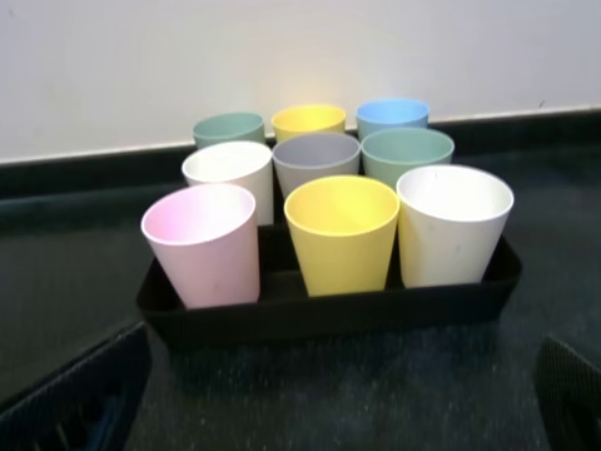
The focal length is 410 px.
Depth of the low black tray located at (x=329, y=317) from the viewer? A rough figure will do. Answer in a sentence. That's 29 centimeters.
need distance the point at (x=182, y=336) to the low black tray located at (x=329, y=317)
A rough figure will do. Tell me briefly. approx 11 centimeters
whether the point at (x=182, y=336) is farther from the viewer than the point at (x=150, y=168)
Reply YES or NO. NO
So how far is the point at (x=220, y=51) from the point at (x=512, y=133)? A rough figure will do. Tell me briefly. Around 41 centimeters, point to point.
Camera-wise, the point at (x=3, y=168) or the point at (x=541, y=244), which is closer? Answer in a sentence. The point at (x=541, y=244) sits closer.
Guess how far the point at (x=575, y=165) is from the lens. A rough figure will do. Answer in a sentence. It's about 51 centimeters away.
how far away is the point at (x=512, y=133) from the camera in this shot
A rough figure will do. Tell me briefly. 55 centimeters, roughly.
